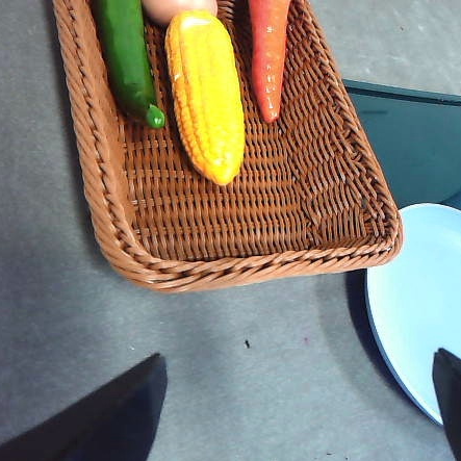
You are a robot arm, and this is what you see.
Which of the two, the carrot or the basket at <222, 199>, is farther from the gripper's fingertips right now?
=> the carrot
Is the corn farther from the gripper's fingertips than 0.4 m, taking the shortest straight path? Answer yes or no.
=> no
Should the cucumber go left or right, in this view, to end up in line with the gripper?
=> right
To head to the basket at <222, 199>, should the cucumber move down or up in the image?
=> down
